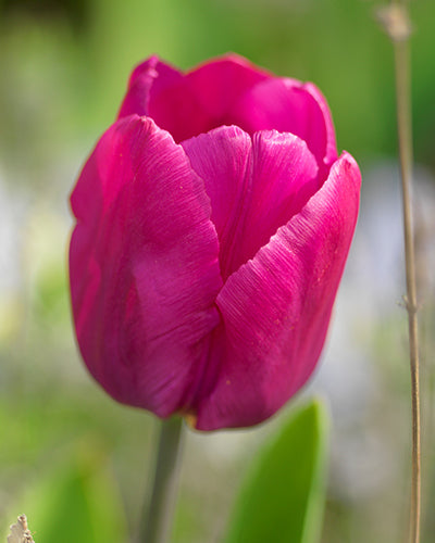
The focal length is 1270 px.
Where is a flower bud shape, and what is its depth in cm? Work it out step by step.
Pixel: (210, 240)
Edges: (184, 413), (239, 58)
Apparent size = sqrt((239 - 184)^2 + (413 - 58)^2) = 359 px
Physical size: about 5.9 cm
Distance = focal length * physical size / apparent size = 1270 * 5.9 / 359 = 20.9 cm
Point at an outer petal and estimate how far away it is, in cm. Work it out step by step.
Pixel: (144, 266)
Edges: (135, 116), (150, 409)
Apparent size = sqrt((150 - 135)^2 + (409 - 116)^2) = 293 px
Physical size: about 4.8 cm
Distance = focal length * physical size / apparent size = 1270 * 4.8 / 293 = 20.8 cm
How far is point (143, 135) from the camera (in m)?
0.200
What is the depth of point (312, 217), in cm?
19.9
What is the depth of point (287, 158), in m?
0.203
